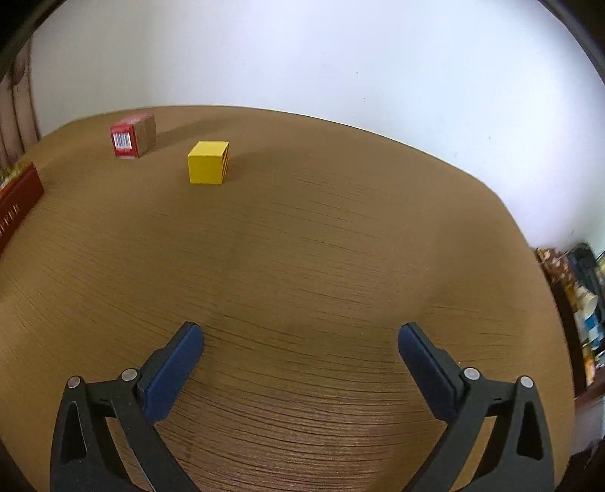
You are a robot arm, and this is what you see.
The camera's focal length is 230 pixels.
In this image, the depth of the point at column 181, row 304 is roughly 6.2 in.
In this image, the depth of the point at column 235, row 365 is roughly 5.5 in.
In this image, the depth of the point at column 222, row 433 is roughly 4.2 in.
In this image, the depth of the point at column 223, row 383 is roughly 5.1 in.
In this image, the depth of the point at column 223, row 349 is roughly 5.7 in.
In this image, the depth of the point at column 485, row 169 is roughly 16.8 in.
